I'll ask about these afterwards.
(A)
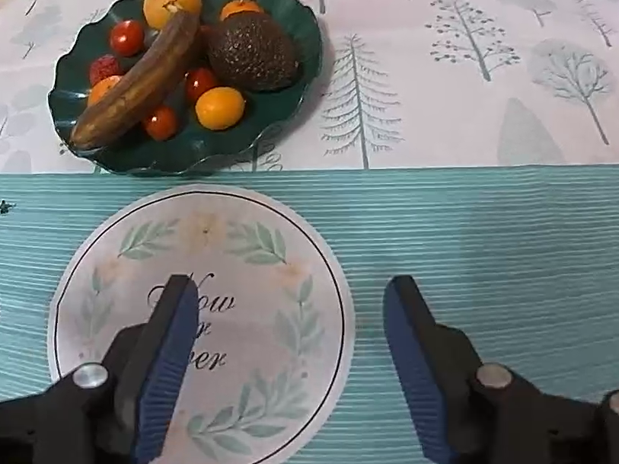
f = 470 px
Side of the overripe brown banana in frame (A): left.
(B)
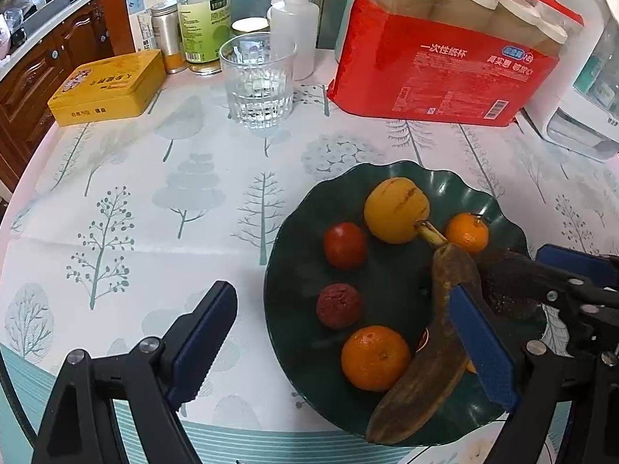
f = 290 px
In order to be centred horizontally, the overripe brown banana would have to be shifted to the left.
